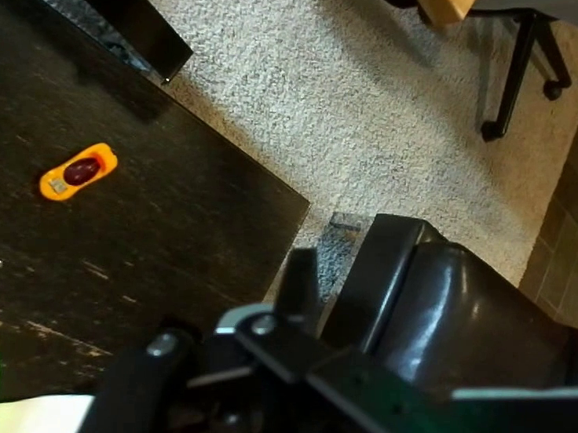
Input: Say the depth of the dark coffee table located at (173, 242). Report lengths in m. Just the number.
Output: 0.667
Input: which is deeper point (107, 419) or point (364, 34)
Output: point (364, 34)
Input: Report the point-to-point distance between point (191, 27) and the dark coffee table located at (173, 242). Report lengths in m. Just the number.
Output: 0.589
Input: Depth to point (295, 289), please. Report lengths in m. Just the number.
Output: 0.134
Input: Point (107, 419) from point (311, 24), distance? Report lengths in m. Just the number.
Output: 1.229
